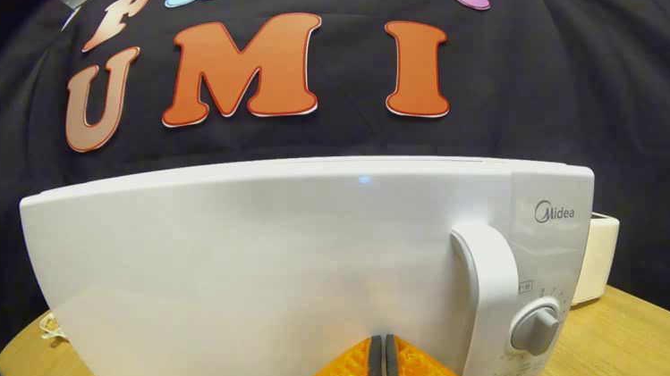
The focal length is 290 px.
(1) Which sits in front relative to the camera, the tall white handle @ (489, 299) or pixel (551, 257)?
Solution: The tall white handle @ (489, 299)
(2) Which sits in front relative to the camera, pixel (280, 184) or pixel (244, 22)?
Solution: Pixel (280, 184)
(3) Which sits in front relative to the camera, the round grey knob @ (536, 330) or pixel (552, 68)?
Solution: The round grey knob @ (536, 330)
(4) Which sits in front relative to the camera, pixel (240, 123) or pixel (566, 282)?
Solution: Pixel (566, 282)
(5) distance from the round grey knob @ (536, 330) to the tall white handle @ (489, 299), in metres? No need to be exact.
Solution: Approximately 0.07 meters
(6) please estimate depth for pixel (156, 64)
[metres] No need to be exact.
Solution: Approximately 0.57 meters
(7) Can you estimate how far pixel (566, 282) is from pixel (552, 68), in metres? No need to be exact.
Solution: Approximately 0.74 meters
